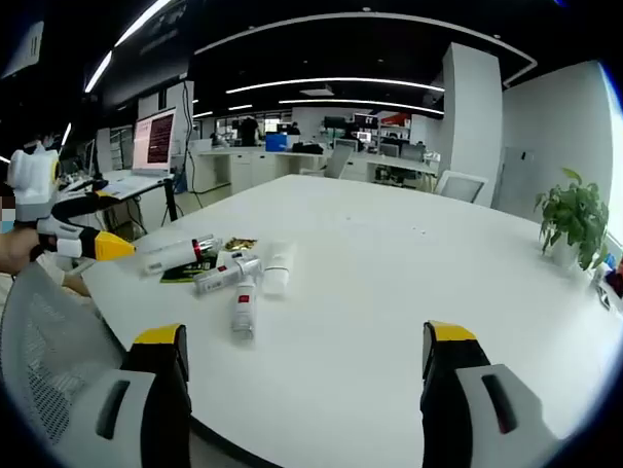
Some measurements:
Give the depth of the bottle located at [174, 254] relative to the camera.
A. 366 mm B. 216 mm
A. 366 mm
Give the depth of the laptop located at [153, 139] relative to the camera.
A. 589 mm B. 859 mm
A. 589 mm
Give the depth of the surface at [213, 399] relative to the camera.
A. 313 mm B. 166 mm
B. 166 mm
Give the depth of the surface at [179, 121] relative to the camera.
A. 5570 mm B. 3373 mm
B. 3373 mm
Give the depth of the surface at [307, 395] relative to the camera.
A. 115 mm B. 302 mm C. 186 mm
C. 186 mm
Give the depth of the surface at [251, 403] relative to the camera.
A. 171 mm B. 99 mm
A. 171 mm
